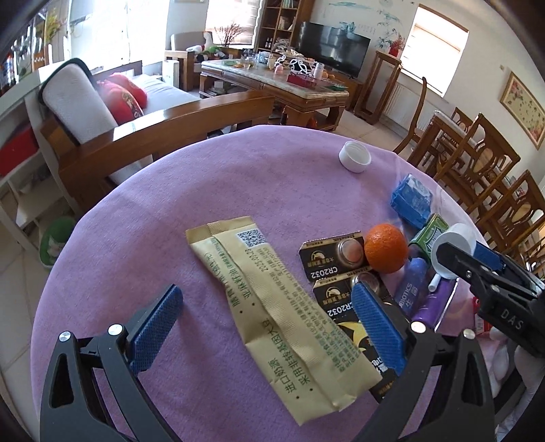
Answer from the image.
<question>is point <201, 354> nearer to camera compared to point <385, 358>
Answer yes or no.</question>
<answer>no</answer>
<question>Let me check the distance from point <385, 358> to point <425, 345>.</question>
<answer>0.020 m</answer>
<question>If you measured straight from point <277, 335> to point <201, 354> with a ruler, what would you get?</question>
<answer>0.043 m</answer>
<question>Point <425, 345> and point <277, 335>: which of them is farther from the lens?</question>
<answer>point <277, 335></answer>
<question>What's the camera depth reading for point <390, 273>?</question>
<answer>0.141 m</answer>
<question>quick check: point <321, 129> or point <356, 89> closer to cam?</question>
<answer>point <321, 129></answer>
